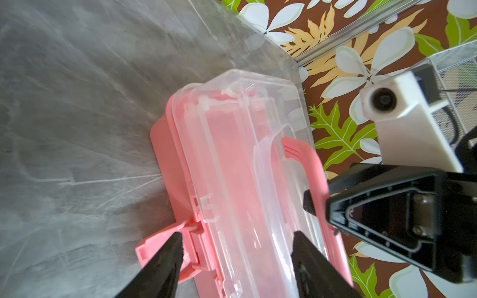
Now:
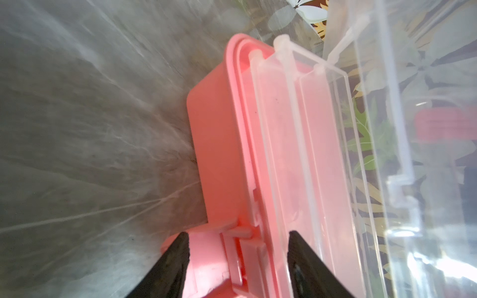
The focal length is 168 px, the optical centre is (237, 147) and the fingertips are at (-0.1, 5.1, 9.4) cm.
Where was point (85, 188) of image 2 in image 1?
[119, 164]
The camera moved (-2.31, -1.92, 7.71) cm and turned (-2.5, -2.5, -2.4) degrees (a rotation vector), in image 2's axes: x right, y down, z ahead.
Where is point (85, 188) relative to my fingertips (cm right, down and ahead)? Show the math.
Match in image 1: (119, 164)
Lens distortion: small
Corrected for the turn = (119, 164) rotated by (2.5, 2.5, 2.4) degrees = (129, 152)
Parallax in x = 129 − 85 = 44 px
Pixels from centre = 129 − 237 = -108 px
Depth = (focal length × move right − pixels from centre × move ahead) / parallax = (168 × (-2.31) − (-108) × 7.71) / 44 = (-388.08 − (-832.68)) / 44 = 444.6 / 44 = 10.1 cm
Right of the camera ≈ -9.2 cm
Down from the camera ≈ 2.3 cm
From the fingertips = (right, down, depth) − fingertips = (-9.2, 2.3, 10.1) − (-0.1, 5.1, 9.4) = (-9.1, -2.8, 0.7) cm
Would closing now pinch that exact spot? no
